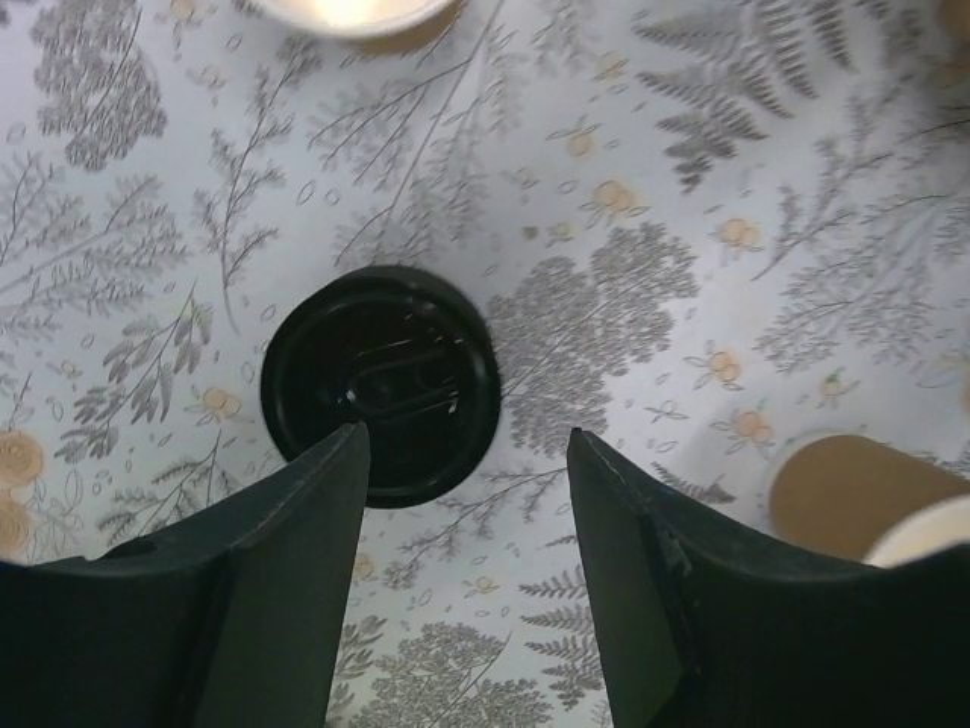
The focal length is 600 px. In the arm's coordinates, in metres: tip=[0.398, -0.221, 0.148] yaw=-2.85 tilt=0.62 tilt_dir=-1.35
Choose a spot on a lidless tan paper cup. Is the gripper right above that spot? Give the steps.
Lidless tan paper cup: pixel (399, 34)
Where the gripper would land: (460, 367)
Error right in the image: about -0.023 m
Error up in the image: about 0.126 m
Image right, in the arm's axes = (cos(yaw), sin(yaw)) = (cos(-2.85), sin(-2.85)) = (-0.958, -0.287)
Image up, in the arm's axes = (-sin(yaw), cos(yaw)) = (0.287, -0.958)
Move = error right * image right + error up * image up = -0.023 * (-0.958, -0.287) + 0.126 * (0.287, -0.958) = (0.058, -0.114) m
Goal = tip + move = (0.398, -0.221) + (0.058, -0.114) = (0.456, -0.335) m
Length of the move = sqrt(0.058^2 + (-0.114)^2) = 0.128 m
Lined up (within 0.02 m)? 0.128 >= 0.02, so no
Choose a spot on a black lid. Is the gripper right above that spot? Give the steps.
Black lid: pixel (385, 349)
Where the gripper would land: (460, 367)
Error right in the image: about -0.029 m
Error up in the image: about 0.004 m
Image right, in the arm's axes = (cos(yaw), sin(yaw)) = (cos(-2.85), sin(-2.85)) = (-0.958, -0.287)
Image up, in the arm's axes = (-sin(yaw), cos(yaw)) = (0.287, -0.958)
Move = error right * image right + error up * image up = -0.029 * (-0.958, -0.287) + 0.004 * (0.287, -0.958) = (0.029, 0.004) m
Goal = tip + move = (0.398, -0.221) + (0.029, 0.004) = (0.427, -0.217) m
Length of the move = sqrt(0.029^2 + 0.004^2) = 0.029 m
Lined up (within 0.02 m)? 0.029 >= 0.02, so no
